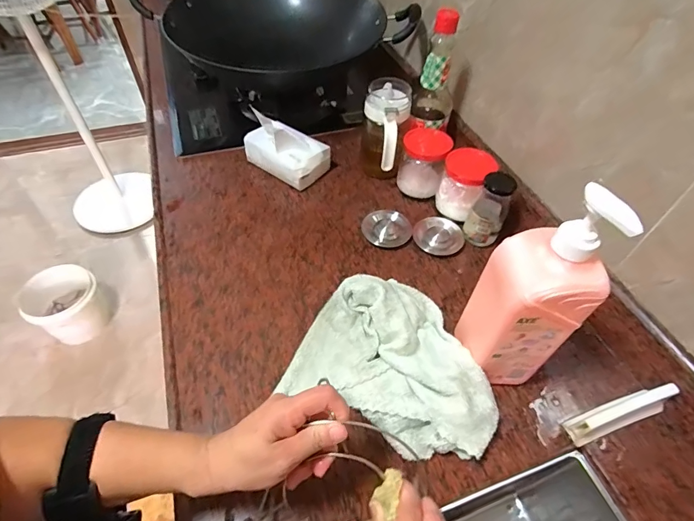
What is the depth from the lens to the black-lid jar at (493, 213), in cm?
63.1
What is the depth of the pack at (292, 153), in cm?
74.8
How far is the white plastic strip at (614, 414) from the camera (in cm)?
47.4
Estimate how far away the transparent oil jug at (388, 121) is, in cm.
73.4
